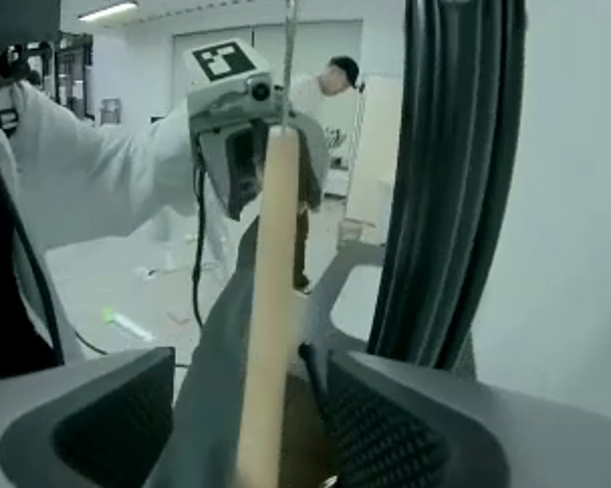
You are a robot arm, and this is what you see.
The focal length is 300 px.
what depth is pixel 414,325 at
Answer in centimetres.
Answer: Around 14.7 centimetres.
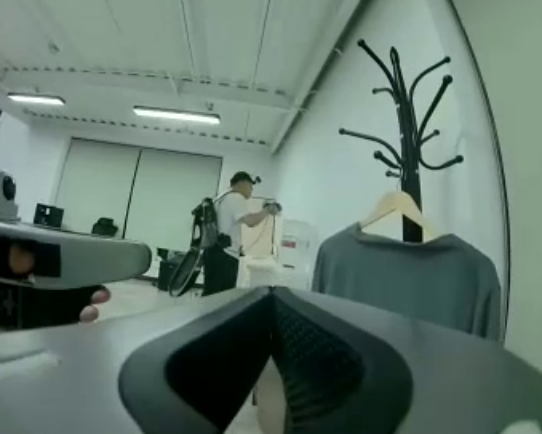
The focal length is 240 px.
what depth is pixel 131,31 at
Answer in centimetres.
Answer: Around 196.6 centimetres.
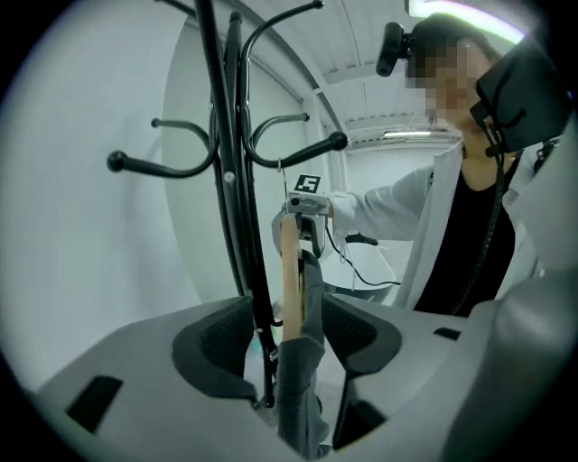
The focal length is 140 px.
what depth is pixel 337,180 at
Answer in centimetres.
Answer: Around 263.0 centimetres.
